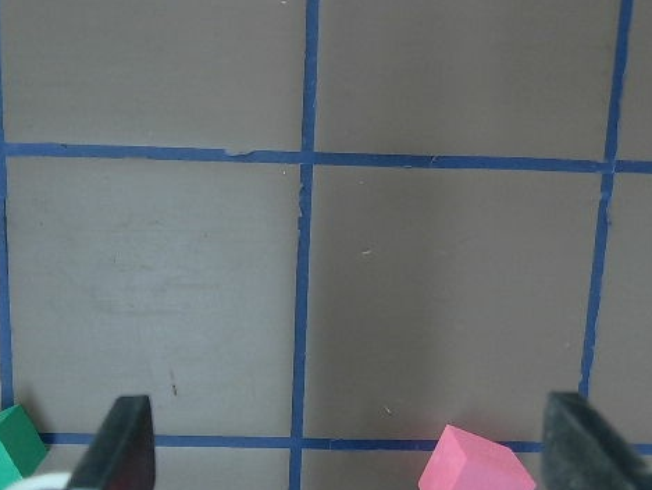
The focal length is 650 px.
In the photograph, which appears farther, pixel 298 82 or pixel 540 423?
pixel 540 423

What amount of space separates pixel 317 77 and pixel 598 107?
0.720 feet

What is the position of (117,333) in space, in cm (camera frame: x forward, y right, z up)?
(51.7, -16.8, -7.1)

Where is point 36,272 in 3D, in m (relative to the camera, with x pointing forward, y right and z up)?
(0.506, -0.229, -0.021)

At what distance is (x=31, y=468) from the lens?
0.498 meters

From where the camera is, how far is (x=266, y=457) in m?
0.542

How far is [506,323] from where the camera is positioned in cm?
53.7

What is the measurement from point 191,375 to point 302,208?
0.538 feet

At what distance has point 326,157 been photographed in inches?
19.94

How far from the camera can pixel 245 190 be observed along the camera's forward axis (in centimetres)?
50.6

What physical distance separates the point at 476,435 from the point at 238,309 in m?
0.225

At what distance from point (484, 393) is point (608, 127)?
9.21 inches

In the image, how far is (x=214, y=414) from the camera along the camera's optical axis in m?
0.533

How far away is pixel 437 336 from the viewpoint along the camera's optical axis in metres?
0.534

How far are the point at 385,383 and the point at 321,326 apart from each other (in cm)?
7.2

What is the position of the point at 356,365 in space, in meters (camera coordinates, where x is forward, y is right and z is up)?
(0.534, 0.025, -0.099)

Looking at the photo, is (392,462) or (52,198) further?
(392,462)

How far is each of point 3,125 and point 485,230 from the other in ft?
1.257

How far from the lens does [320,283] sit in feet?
1.711

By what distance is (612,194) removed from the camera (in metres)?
0.525
